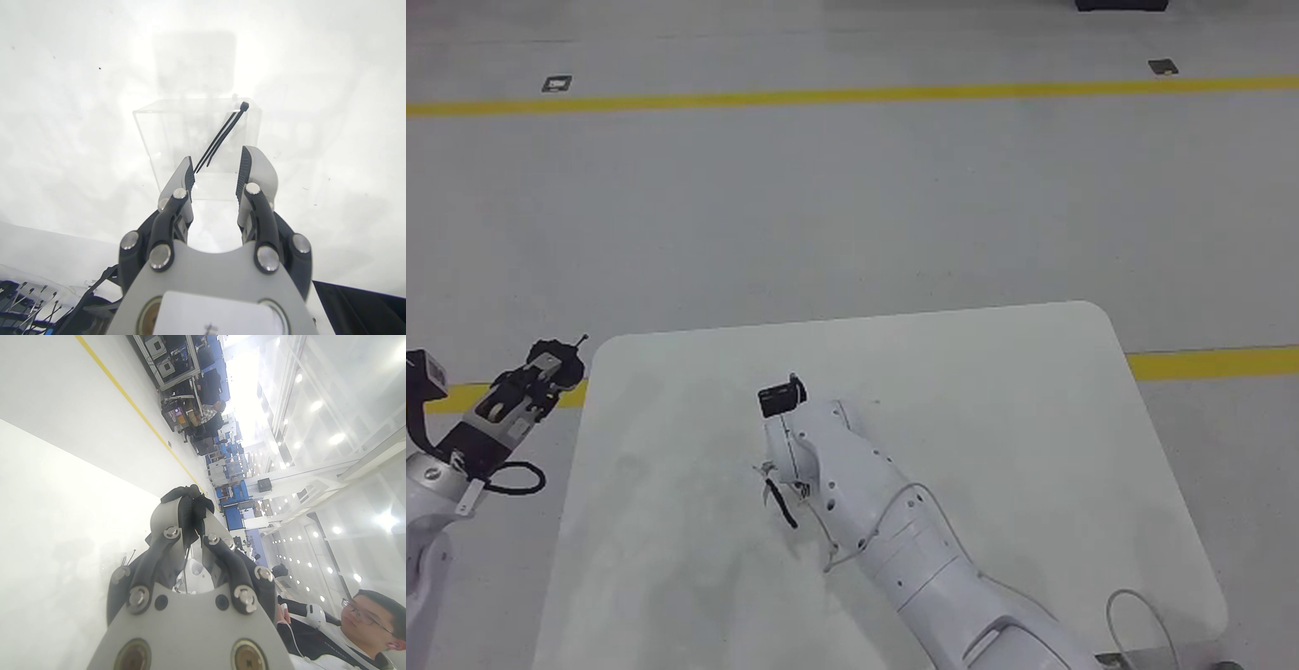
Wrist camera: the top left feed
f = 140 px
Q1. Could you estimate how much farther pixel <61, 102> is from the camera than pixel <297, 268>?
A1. Close to 7.9 centimetres.

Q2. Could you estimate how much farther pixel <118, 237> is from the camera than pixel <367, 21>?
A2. Close to 17.3 centimetres.

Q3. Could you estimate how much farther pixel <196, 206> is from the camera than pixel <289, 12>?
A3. Close to 11.5 centimetres.

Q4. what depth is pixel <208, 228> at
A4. Depth: 24.7 centimetres.

